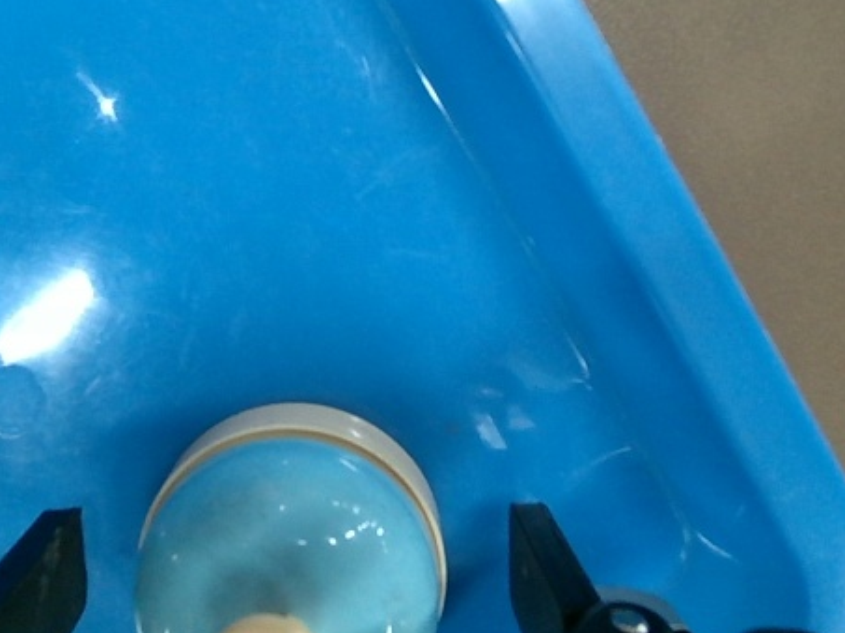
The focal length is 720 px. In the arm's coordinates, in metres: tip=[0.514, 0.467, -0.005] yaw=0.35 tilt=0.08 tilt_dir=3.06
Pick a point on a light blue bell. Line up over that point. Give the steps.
Light blue bell: pixel (295, 555)
Where the gripper would land: (296, 519)
Offset right in the image ≈ 0.005 m
Offset up in the image ≈ 0.012 m, after correcting for the viewing angle (in raw pixels, the point is below the landing spot)
Image right, in the arm's axes = (cos(yaw), sin(yaw)) = (cos(0.35), sin(0.35)) = (0.939, 0.343)
Image up, in the arm's axes = (-sin(yaw), cos(yaw)) = (-0.343, 0.939)
Move = offset right × image right + offset up × image up = 0.005 × (0.939, 0.343) + 0.012 × (-0.343, 0.939) = (0.001, 0.013) m
Target = tip + move = (0.514, 0.467) + (0.001, 0.013) = (0.515, 0.480) m
Length of the move = √(0.001² + 0.013²) = 0.013 m
Lined up to begin with (within 0.02 m)? 0.013 < 0.02, so yes
